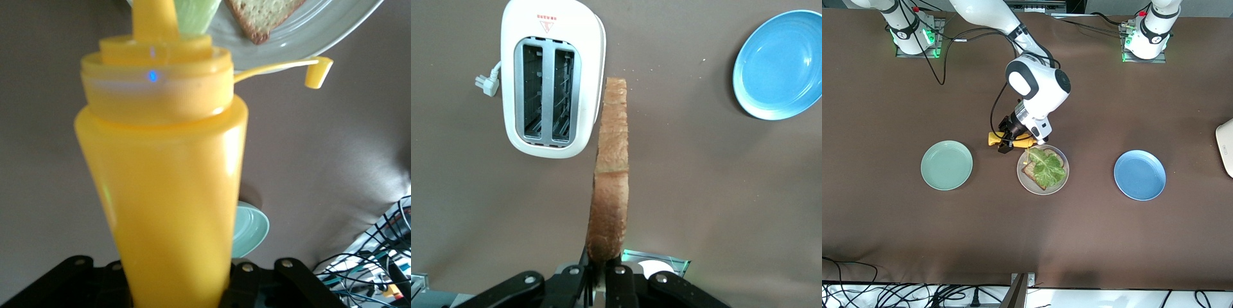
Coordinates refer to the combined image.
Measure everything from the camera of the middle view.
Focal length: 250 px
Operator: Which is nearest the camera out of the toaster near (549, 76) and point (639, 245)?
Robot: the toaster near (549, 76)
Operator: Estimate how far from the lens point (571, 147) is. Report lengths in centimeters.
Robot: 37.5 centimeters
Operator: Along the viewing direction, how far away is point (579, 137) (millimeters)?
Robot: 370 millimeters
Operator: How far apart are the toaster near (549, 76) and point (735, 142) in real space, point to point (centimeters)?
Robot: 42.7 centimeters
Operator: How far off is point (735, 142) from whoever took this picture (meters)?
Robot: 0.558 meters
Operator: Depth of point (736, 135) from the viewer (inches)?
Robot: 21.7 inches
